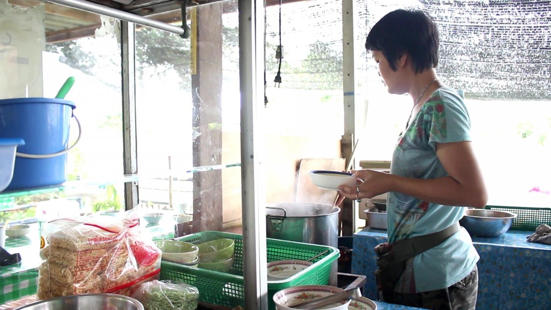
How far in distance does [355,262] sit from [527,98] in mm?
2431

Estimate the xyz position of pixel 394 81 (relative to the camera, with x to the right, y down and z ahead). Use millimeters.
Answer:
(467, -291, 1497)

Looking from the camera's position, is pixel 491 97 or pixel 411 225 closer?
pixel 411 225

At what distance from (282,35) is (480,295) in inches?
102

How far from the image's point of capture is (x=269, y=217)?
2.02m

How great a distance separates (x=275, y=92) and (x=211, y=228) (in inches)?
109

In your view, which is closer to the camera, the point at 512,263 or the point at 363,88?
the point at 512,263

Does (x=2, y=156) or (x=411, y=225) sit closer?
(x=2, y=156)

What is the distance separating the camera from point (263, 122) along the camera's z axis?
3.52 feet

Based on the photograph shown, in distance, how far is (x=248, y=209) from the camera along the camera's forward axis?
1.05 meters

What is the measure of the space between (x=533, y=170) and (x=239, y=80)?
8.87 m

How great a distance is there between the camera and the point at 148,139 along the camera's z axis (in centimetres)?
161

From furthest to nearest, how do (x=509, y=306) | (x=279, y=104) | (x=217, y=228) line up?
(x=279, y=104), (x=509, y=306), (x=217, y=228)

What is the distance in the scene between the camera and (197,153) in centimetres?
155

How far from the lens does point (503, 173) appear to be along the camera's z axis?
808 cm

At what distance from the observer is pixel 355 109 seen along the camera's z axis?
9.62ft

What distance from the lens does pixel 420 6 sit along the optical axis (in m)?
3.35

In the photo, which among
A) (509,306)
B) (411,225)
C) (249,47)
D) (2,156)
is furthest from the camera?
(509,306)

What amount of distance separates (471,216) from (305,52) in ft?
6.51

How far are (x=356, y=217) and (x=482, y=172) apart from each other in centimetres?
185

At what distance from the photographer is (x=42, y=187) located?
763mm

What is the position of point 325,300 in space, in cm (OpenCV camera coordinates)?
(13, 39, 102)

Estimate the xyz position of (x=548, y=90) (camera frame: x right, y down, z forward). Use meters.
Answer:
(2.46, -0.58, 3.43)
